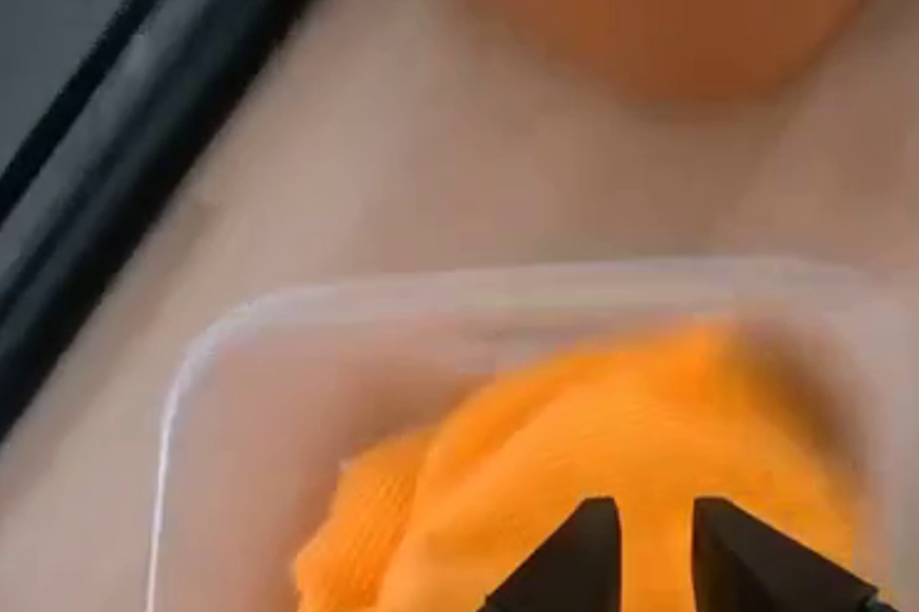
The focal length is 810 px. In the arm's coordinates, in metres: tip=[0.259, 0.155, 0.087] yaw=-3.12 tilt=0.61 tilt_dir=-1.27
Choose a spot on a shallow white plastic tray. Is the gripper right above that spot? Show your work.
Shallow white plastic tray: at (340, 362)
Going straight down, the gripper lands at: (674, 561)
Error right in the picture ≈ -0.105 m
Error up in the picture ≈ 0.063 m
Picture right, in the arm's axes = (cos(yaw), sin(yaw)) = (cos(-3.12), sin(-3.12)) = (-1.000, -0.022)
Picture up, in the arm's axes = (-sin(yaw), cos(yaw)) = (0.022, -1.000)
Move = error right × picture right + error up × picture up = -0.105 × (-1.000, -0.022) + 0.063 × (0.022, -1.000) = (0.106, -0.061) m
New position = tip + move = (0.259, 0.155) + (0.106, -0.061) = (0.365, 0.094) m
Distance to move = √(0.106² + (-0.061)²) = 0.122 m
Lined up (within 0.02 m)? 0.122 ≥ 0.02, so no
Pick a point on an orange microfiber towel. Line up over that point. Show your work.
Orange microfiber towel: at (655, 422)
Going straight down, the gripper lands at: (674, 561)
Error right in the picture ≈ -0.003 m
Error up in the picture ≈ 0.025 m
Picture right, in the arm's axes = (cos(yaw), sin(yaw)) = (cos(-3.12), sin(-3.12)) = (-1.000, -0.022)
Picture up, in the arm's axes = (-sin(yaw), cos(yaw)) = (0.022, -1.000)
Move = error right × picture right + error up × picture up = -0.003 × (-1.000, -0.022) + 0.025 × (0.022, -1.000) = (0.004, -0.025) m
New position = tip + move = (0.259, 0.155) + (0.004, -0.025) = (0.263, 0.130) m
Distance to move = √(0.004² + (-0.025)²) = 0.025 m
Lined up before moving (within 0.02 m)? 0.025 ≥ 0.02, so no
